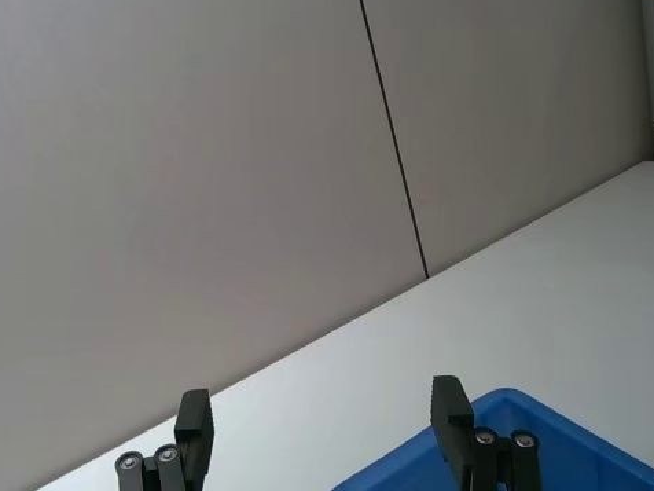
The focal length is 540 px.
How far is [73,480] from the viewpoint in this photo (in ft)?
1.593

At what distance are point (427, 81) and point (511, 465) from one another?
0.530m

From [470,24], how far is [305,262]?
338 mm

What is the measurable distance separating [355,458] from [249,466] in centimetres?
8.9

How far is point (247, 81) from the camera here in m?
0.516

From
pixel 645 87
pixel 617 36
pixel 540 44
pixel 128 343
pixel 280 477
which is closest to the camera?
pixel 280 477

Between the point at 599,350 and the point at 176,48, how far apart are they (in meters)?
0.456

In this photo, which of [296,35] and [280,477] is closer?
[280,477]

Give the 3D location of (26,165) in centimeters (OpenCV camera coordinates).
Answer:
(-25.2, -6.7, 43.4)

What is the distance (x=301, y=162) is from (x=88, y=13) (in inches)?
9.55

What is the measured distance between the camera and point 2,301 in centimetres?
44.4

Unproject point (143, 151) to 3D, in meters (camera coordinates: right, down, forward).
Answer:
(-0.167, -0.085, 0.480)

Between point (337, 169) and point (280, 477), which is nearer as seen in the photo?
point (280, 477)

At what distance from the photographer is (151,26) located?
1.516 ft

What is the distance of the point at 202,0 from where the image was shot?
0.479 meters

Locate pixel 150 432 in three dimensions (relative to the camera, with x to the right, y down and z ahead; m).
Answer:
(-0.174, 0.183, 0.528)

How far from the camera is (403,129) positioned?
24.32 inches

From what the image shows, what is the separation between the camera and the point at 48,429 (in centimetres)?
48.6

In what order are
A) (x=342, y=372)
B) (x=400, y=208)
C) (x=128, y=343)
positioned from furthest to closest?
1. (x=400, y=208)
2. (x=342, y=372)
3. (x=128, y=343)

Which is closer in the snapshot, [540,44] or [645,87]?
[540,44]

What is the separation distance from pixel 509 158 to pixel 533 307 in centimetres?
22.7

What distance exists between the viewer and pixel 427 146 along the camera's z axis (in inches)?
25.18

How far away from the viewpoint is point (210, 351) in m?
0.554
